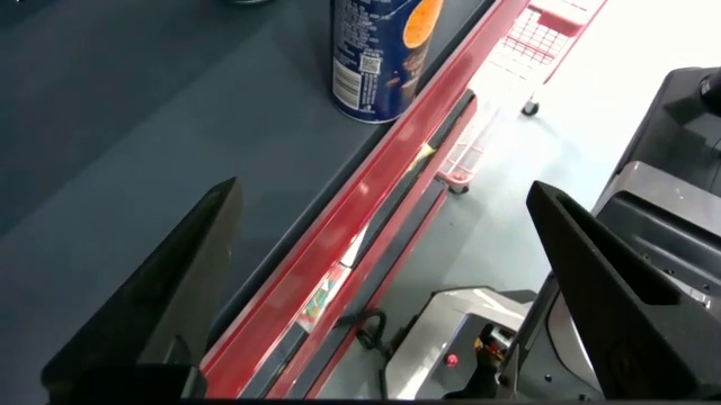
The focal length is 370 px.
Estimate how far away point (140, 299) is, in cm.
7.8
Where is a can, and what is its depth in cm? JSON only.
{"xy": [381, 27], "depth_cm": 20.2}
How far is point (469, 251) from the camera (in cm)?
128.0
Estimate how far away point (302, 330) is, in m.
0.595
